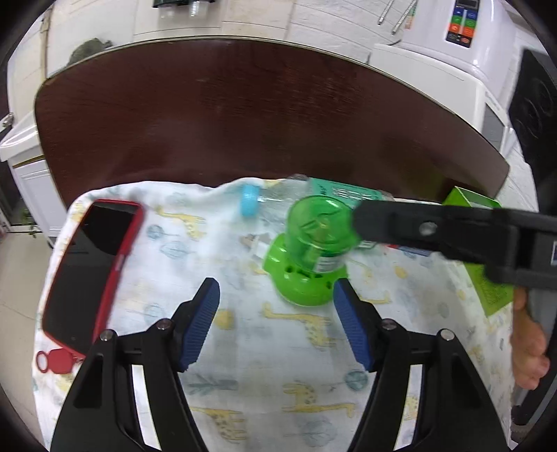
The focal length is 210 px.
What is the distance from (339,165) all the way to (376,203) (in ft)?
0.484

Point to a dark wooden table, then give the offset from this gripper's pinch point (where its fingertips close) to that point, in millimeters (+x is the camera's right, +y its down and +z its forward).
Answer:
(244, 114), offset (-30, -133, 34)

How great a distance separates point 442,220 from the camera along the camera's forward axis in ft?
0.200

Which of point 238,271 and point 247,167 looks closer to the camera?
point 238,271

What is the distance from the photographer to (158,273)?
6.32 inches

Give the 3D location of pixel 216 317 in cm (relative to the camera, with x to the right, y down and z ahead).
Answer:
(-4.8, 6.9, 14.8)

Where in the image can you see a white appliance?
(452, 52)

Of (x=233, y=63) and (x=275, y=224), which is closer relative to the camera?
(x=233, y=63)

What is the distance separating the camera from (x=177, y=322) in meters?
0.074

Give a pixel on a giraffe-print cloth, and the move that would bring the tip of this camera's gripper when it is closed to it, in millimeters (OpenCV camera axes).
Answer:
(264, 347), offset (-11, 54, 8)

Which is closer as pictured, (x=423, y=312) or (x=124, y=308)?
(x=124, y=308)

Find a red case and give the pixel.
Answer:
[91,267]

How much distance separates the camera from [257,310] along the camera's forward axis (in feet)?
0.522

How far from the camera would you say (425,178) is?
254 millimetres

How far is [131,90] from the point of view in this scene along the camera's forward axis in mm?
120

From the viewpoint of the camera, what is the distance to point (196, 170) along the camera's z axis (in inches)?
7.76

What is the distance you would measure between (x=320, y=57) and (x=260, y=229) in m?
0.172

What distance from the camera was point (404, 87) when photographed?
0.505 ft

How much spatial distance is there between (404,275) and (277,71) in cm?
24.0

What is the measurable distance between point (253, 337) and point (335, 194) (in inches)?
5.40

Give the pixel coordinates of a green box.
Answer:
(491, 291)

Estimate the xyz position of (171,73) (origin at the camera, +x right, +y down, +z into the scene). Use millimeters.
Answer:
(-87, -123, 122)
